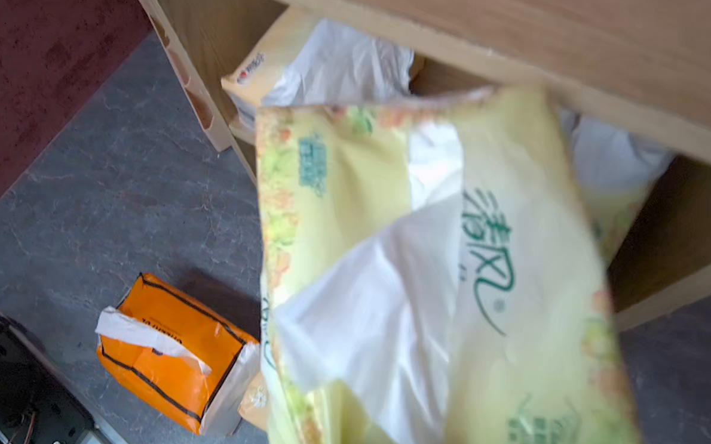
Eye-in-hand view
How much distance separates the camera from the surface at (116, 346)?
Options: 14.4 inches | 28.5 inches
-> 14.4 inches
Which is closer: the surface at (275, 31), the surface at (410, 382)?
Options: the surface at (275, 31) | the surface at (410, 382)
-> the surface at (410, 382)
depth of the surface at (167, 76)
Options: 12.3 inches | 24.4 inches
-> 24.4 inches
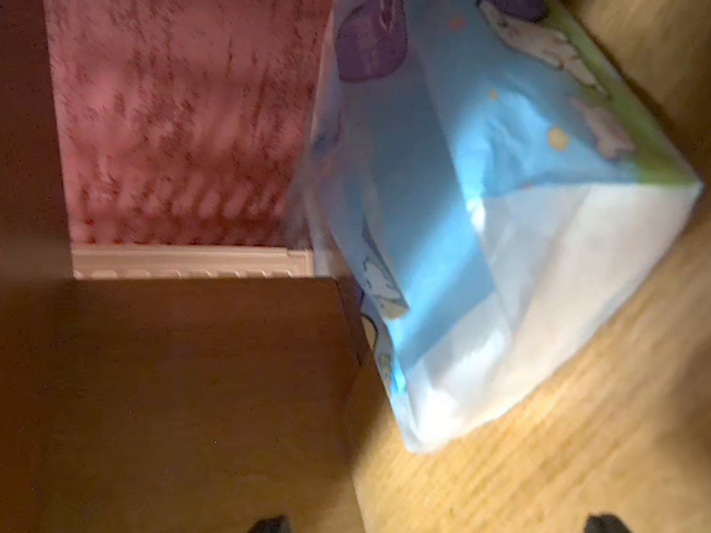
How much distance separates the camera from the surface at (215, 170)?
Options: 145.1 inches | 40.3 inches | 21.2 inches | 76.4 inches
-> 21.2 inches
Which is closer: the surface at (299, 468), the surface at (90, 25)?
Options: the surface at (299, 468) | the surface at (90, 25)
-> the surface at (299, 468)
depth of the surface at (140, 504)
Options: 10.2 inches | 3.2 inches | 5.7 inches | 1.8 inches
-> 10.2 inches
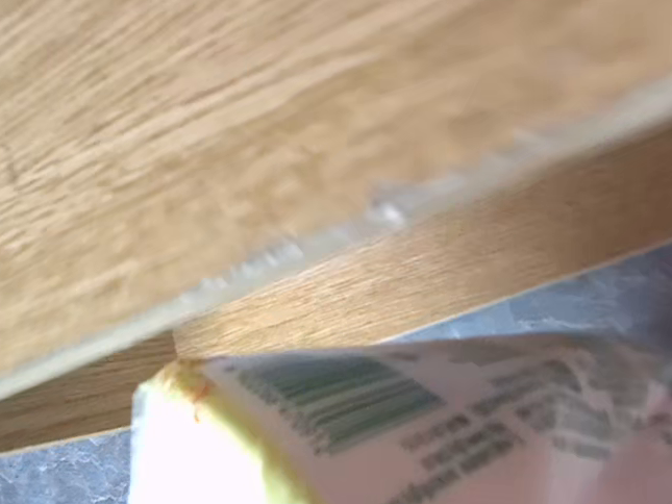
How much distance separates the camera from the surface at (463, 462)?
Options: 2.2 inches | 3.6 inches
-> 3.6 inches
Which is closer: the surface at (551, 254), the surface at (294, 231)?
Options: the surface at (294, 231) | the surface at (551, 254)
-> the surface at (294, 231)
depth of the surface at (299, 452)
Options: 3.5 inches | 13.7 inches | 6.9 inches
-> 3.5 inches
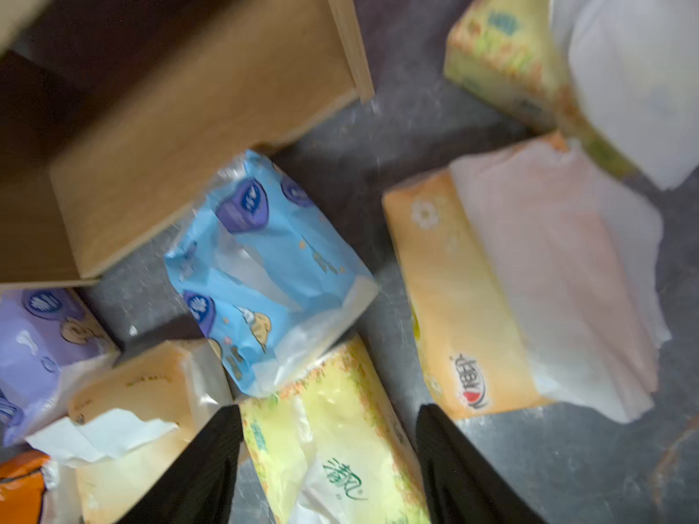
How much distance separates the camera from the surface at (239, 199)?
Options: 2.9 inches | 7.5 inches | 4.7 inches
-> 7.5 inches
depth of the surface at (593, 480)
Options: 5.5 inches | 7.7 inches
-> 7.7 inches
